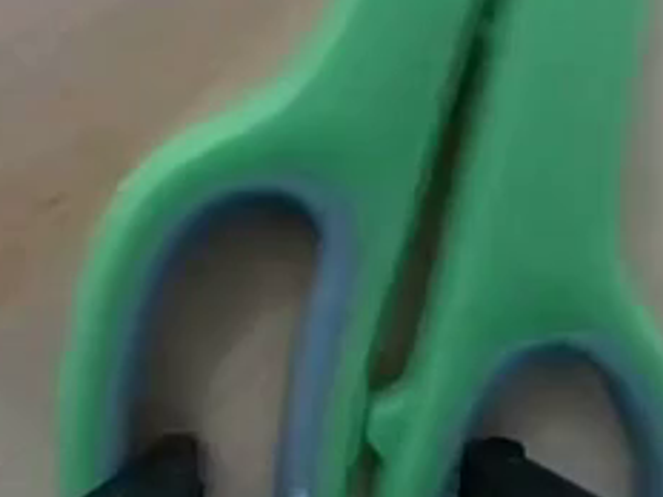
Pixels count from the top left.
1. Compute the depth of point [350, 192] in camera coordinates. Roughly is fine. Spell it out.
ninety-five millimetres
2. Compute the depth of point [132, 164] in camera coordinates. Roughly is fine. Spell it out.
ninety-five millimetres
3. Compute the depth of point [215, 278] in camera coordinates. Roughly is fine. Spell it out.
one hundred millimetres
4. Compute the depth of point [624, 472] in camera coordinates. Roughly is fine. Spell it out.
one hundred fifteen millimetres
5. Compute the depth of point [318, 127] in camera coordinates. Roughly is fine. Spell it out.
ninety-three millimetres
6. Compute the depth of point [187, 67] in camera coordinates. Roughly is fine. Spell it out.
ninety-three millimetres
7. does point [427, 407] exceed 200 millimetres in distance from the camera
True or false?
false
8. In three-dimensional space, how far apart are point [318, 127] and point [624, 472]? Roughly is fine. Spell it out.
fifty-nine millimetres
